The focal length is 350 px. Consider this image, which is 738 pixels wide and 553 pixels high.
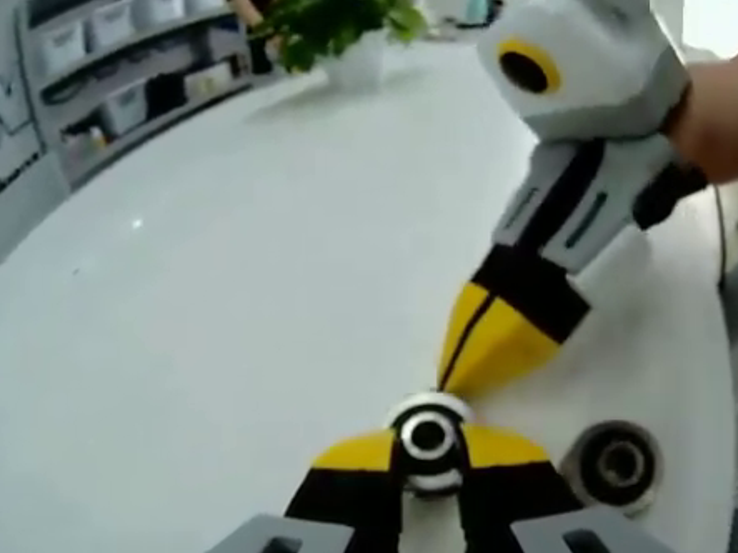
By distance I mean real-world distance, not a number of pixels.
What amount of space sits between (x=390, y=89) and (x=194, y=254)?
0.542 metres

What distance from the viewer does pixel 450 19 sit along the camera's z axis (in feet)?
5.475

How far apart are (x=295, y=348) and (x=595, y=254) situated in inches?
6.13

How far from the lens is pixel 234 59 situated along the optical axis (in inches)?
87.41

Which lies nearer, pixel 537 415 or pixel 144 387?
pixel 537 415

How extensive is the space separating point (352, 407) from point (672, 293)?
200mm

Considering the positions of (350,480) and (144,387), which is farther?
(144,387)

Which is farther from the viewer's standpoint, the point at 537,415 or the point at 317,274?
the point at 317,274

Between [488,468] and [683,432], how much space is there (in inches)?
4.49

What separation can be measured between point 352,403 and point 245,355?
2.91 inches

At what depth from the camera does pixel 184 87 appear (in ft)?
5.810

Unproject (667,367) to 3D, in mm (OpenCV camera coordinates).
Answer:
(149, 49, 128)

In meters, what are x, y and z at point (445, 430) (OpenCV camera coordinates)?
(0.027, 0.057, 0.120)

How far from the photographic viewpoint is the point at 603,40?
79mm

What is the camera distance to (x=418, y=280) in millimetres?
215

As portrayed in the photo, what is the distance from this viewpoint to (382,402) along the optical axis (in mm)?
158

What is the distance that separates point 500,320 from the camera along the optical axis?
124 mm

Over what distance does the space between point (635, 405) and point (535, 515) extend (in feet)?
0.357

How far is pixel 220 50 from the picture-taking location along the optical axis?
2.196m

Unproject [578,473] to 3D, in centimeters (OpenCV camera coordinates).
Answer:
(7.2, 7.2, 9.6)

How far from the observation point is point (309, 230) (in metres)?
0.282

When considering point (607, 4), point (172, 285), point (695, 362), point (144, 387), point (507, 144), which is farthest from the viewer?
point (507, 144)

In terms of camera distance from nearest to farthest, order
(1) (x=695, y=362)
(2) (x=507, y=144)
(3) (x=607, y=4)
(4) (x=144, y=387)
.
(3) (x=607, y=4), (1) (x=695, y=362), (4) (x=144, y=387), (2) (x=507, y=144)
